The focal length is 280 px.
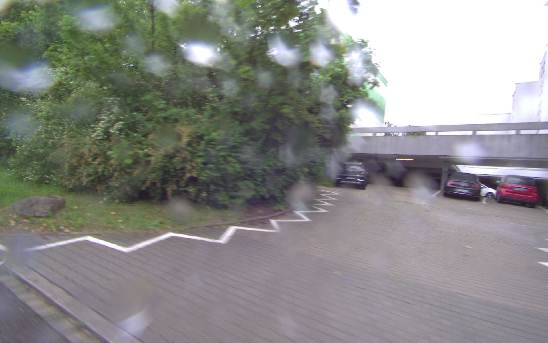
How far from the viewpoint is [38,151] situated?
8124mm

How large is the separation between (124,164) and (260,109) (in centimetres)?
367

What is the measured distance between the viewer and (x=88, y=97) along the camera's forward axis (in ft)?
26.3

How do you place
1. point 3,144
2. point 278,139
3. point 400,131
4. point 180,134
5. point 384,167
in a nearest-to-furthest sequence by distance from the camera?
point 180,134 < point 278,139 < point 3,144 < point 400,131 < point 384,167

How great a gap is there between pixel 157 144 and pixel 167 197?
1.27 meters

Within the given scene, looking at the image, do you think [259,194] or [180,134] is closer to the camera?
[180,134]

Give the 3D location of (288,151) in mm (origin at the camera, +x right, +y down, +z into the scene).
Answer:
(383, -781, 8232)

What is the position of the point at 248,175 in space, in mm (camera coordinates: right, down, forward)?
(-669, -87, 6941)

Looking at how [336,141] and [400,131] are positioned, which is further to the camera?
[400,131]

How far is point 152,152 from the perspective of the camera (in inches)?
255

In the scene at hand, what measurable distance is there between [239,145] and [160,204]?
8.07ft

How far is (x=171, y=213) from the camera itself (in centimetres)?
642

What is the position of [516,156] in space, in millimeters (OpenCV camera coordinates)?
(13711, -1259, 16016)

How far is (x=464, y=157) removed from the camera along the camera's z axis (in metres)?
17.6

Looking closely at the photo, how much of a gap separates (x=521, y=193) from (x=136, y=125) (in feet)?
59.7

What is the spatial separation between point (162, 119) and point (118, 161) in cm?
138

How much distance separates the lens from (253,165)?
6.95m

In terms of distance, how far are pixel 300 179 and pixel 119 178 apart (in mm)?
4779

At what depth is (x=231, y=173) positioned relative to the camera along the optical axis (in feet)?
20.8

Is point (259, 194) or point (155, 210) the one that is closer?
point (155, 210)

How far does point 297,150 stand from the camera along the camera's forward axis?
28.5 ft

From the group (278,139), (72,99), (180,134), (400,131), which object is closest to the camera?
(180,134)

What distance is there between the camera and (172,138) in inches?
247
